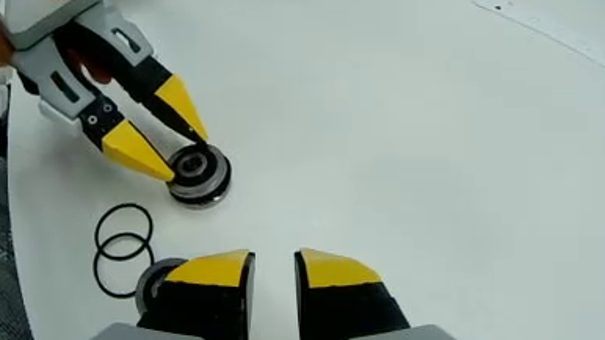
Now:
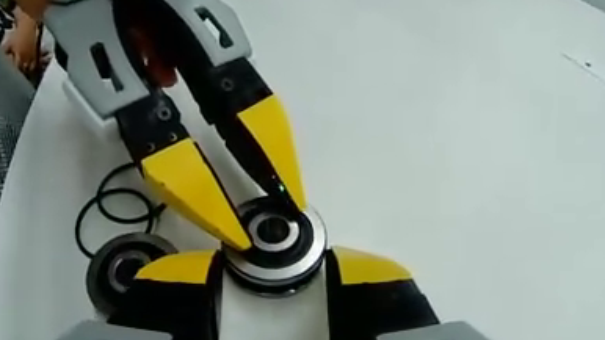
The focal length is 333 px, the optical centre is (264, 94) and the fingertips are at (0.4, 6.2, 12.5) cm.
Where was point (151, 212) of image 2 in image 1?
[145, 242]
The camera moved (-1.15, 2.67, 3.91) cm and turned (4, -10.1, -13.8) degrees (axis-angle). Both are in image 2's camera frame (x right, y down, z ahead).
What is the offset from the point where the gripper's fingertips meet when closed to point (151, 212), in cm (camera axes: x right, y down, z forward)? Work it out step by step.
Same point in image 1: (145, 242)
Lens distortion: too large to triangulate
Depth ≈ 15.0 cm
Right of the camera ≈ -5.6 cm
Down from the camera ≈ 5.8 cm
Offset = (right, down, depth) - fingertips = (-5.6, 5.8, 15.0) - (0.4, 6.2, 12.5) = (-6.0, -0.4, 2.5) cm
Between the fingers? no
